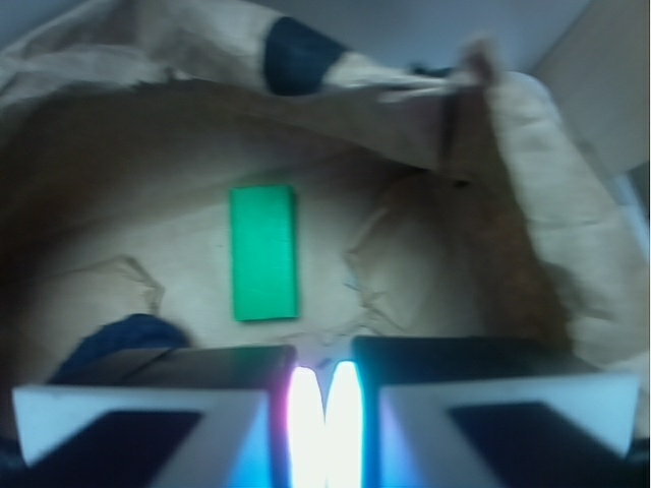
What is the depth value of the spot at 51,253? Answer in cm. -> Close to 16.8 centimeters.
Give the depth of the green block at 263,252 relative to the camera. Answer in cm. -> It's roughly 16.4 centimeters from the lens.
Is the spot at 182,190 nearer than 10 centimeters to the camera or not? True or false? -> false
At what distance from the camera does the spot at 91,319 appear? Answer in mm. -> Depth: 163 millimeters.
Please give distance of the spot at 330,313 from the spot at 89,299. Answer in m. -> About 0.122 meters apart.
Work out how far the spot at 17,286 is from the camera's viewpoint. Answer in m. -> It's 0.165 meters away.
